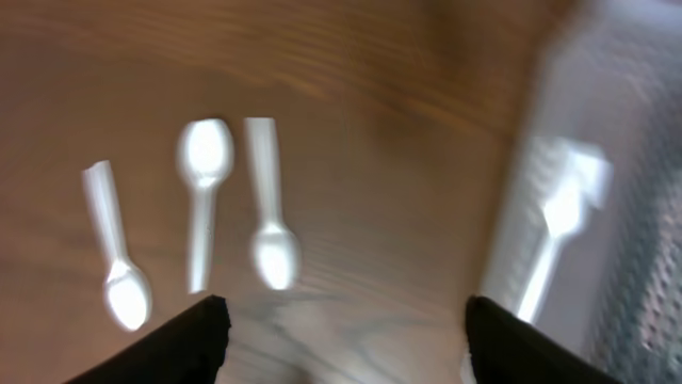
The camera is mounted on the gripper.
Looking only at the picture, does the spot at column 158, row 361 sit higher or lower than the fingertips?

lower

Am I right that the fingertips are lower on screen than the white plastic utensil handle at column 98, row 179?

yes

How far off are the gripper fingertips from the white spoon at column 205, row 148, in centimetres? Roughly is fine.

29 cm

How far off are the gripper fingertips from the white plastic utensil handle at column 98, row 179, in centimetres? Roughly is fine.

35 cm

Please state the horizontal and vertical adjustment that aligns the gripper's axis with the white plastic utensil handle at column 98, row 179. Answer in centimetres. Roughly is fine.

left: 25 cm; down: 7 cm

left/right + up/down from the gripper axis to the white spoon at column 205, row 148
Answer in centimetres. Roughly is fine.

left: 14 cm; down: 4 cm

